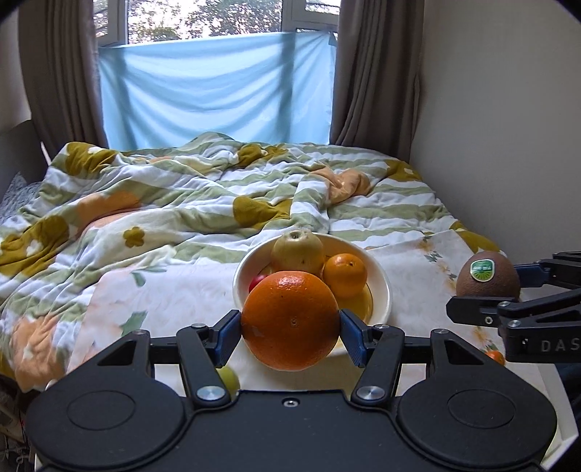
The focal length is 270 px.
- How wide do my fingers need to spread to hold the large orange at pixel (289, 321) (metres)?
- 0.049 meters
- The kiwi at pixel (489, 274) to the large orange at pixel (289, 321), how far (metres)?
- My estimate is 0.136 meters.
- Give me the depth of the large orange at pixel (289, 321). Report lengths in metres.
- It's 0.124 meters away.
